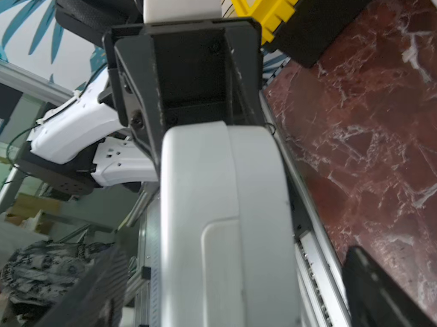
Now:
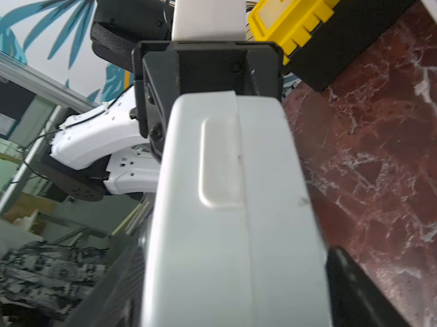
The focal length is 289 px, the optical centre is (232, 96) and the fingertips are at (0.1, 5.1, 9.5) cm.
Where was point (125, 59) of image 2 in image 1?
[96, 35]
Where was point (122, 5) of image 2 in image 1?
out of view
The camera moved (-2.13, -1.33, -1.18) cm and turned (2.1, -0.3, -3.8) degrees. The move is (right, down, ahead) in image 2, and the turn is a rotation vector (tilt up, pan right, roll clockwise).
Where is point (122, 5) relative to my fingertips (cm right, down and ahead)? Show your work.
Match in image 1: out of view, so can't triangulate
Depth: about 23.7 cm
Right of the camera: about -9.1 cm
Down from the camera: about -7.0 cm
From the fingertips = (right, down, depth) - fingertips = (-9.1, -7.0, 23.7) - (0.1, 5.1, 9.5) = (-9.2, -12.1, 14.2) cm
Would closing now pinch that exact spot? no
